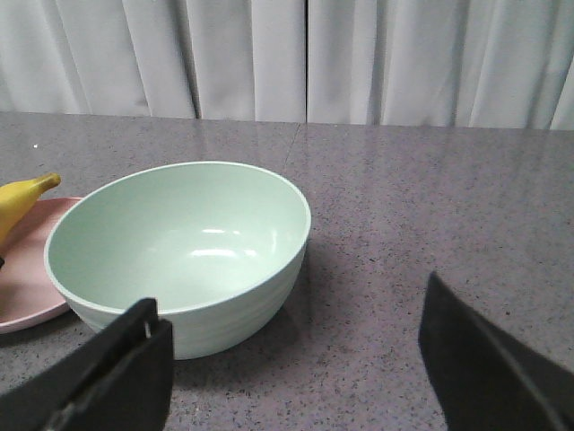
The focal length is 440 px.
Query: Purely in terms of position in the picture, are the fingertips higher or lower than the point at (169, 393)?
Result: higher
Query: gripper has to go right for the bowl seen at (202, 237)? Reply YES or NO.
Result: NO
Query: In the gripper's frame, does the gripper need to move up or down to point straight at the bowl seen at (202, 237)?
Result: down
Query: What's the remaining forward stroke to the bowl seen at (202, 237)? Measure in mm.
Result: 299 millimeters
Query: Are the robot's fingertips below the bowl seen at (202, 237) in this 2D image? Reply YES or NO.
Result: YES
